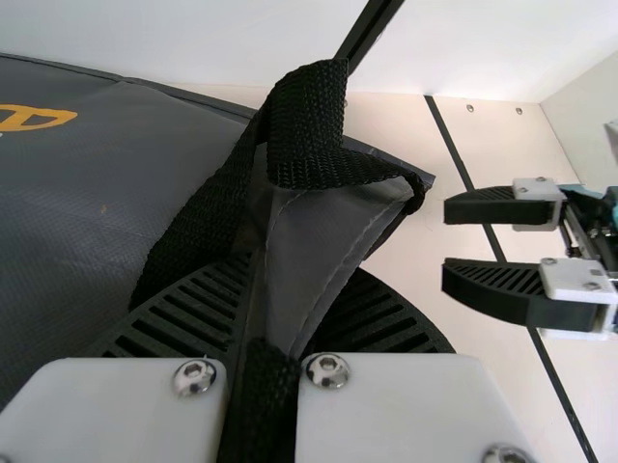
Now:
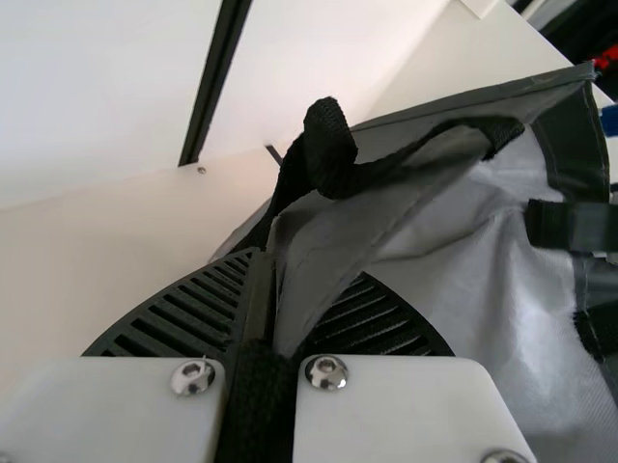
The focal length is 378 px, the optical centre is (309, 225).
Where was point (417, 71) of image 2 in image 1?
out of view
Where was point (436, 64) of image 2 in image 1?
out of view
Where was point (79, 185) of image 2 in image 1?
[189, 67]
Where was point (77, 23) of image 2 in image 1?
out of view
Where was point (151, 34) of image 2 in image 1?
out of view
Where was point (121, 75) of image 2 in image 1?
out of view
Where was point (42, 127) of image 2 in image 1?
out of view
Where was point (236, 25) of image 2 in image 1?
out of view
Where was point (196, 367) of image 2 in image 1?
on the gripper
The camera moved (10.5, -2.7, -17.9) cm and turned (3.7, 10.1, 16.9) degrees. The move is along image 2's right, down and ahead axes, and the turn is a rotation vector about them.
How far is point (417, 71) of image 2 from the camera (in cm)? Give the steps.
In image 1: out of view, so can't triangulate
Estimated depth ~ 82.9 cm
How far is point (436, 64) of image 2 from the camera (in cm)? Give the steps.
In image 1: out of view, so can't triangulate
Estimated depth ~ 79.8 cm
